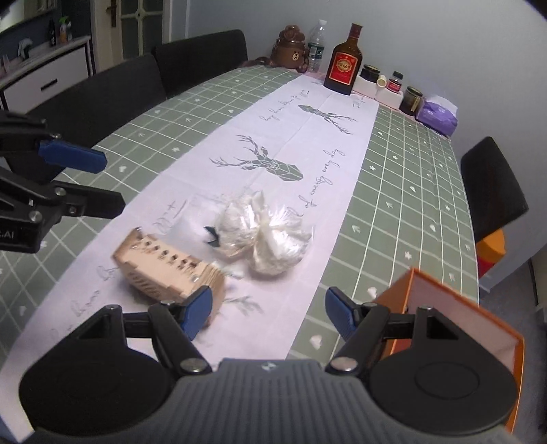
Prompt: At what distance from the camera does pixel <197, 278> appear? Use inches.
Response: Maybe 8.6 inches.

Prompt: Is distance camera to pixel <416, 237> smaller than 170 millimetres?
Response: Nope.

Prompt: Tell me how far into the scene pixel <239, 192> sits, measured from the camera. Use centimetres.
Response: Roughly 39.3 centimetres from the viewpoint.

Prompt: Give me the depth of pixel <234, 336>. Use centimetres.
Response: It's about 26.2 centimetres away.

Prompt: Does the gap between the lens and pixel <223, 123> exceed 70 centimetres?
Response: Nope.

